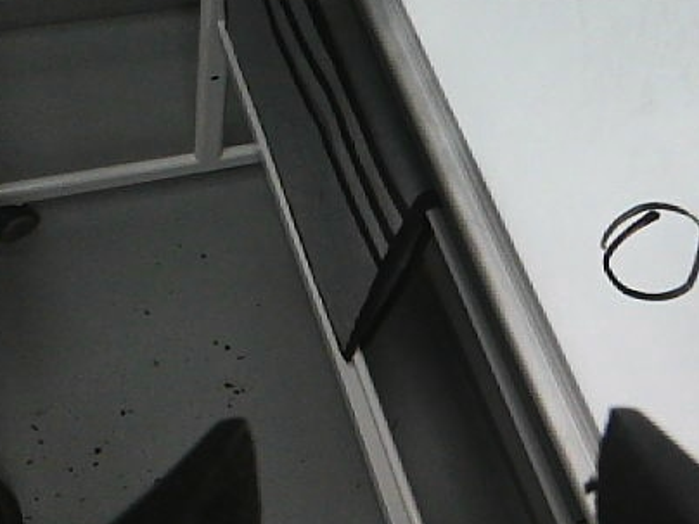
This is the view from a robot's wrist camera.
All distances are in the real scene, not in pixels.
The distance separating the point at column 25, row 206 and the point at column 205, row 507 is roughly 1.21 m.
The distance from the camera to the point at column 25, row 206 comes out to 1.22 m.
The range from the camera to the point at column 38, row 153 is 1.30 m.
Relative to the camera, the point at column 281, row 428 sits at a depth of 1.18 m.
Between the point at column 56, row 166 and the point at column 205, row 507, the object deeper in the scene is the point at column 56, row 166.
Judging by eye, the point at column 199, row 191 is 1.31 m from the camera.
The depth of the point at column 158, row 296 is 1.23 m.
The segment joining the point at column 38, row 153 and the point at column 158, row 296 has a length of 0.29 m.
